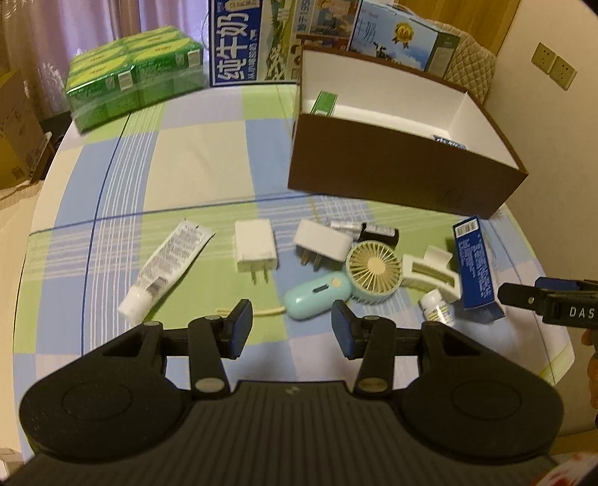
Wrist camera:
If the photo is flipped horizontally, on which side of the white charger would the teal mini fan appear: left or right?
left

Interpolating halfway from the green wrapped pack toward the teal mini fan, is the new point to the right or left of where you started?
right

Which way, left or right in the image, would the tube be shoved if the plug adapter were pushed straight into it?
left

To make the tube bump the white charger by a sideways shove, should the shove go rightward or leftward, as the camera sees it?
rightward

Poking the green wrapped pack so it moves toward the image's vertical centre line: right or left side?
left

